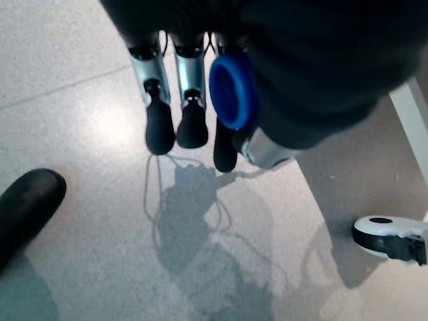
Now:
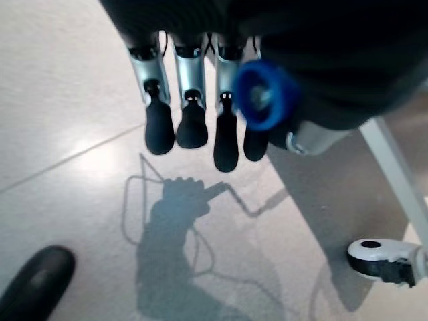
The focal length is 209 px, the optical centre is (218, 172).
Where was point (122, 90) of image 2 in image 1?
hidden
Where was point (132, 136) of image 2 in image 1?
[131, 72]
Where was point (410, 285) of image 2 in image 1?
[420, 264]
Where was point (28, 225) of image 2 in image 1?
[22, 145]
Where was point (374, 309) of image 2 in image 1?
[375, 291]
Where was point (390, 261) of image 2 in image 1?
[400, 236]
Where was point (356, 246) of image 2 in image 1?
[363, 221]
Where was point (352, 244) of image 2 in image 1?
[359, 219]
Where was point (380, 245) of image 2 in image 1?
[391, 221]
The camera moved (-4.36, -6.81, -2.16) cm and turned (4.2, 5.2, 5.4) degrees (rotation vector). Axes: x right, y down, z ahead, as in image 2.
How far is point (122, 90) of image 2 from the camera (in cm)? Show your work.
Same point in image 1: hidden, so can't triangulate
Depth by eye: about 40.4 cm
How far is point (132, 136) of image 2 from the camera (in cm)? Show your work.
Same point in image 1: (131, 72)
Lens distortion: small
Corrected for the turn = (131, 72) rotated by (-4.2, -5.2, -5.4) degrees = (102, 96)
Parallax in y = 96 - 136 = -40 px
Pixels from centre = 96 - 172 = -76 px
Depth = (focal length * move down - pixels from centre * move ahead) / parallax = (209 * (-6.81) - (-76) * (-2.16)) / (-40) = (-1423.29 - 164.16) / (-40) = -1587.45 / (-40) = 39.7 cm
